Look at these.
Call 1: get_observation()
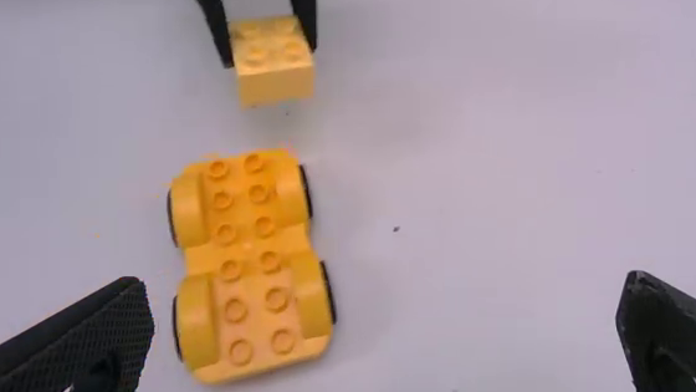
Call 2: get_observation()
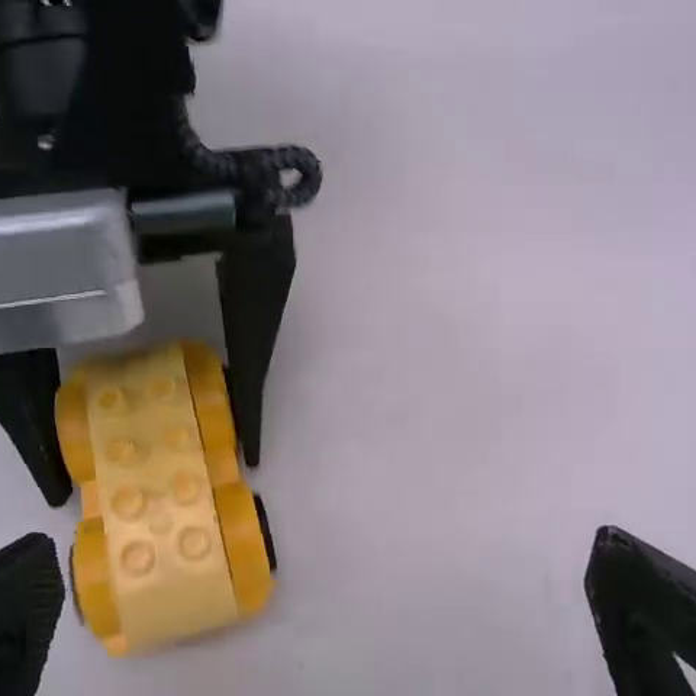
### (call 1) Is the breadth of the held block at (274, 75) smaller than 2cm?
No

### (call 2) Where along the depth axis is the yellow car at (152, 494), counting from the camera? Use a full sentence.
The camera sees the yellow car at (152, 494) at a depth of 16.4cm.

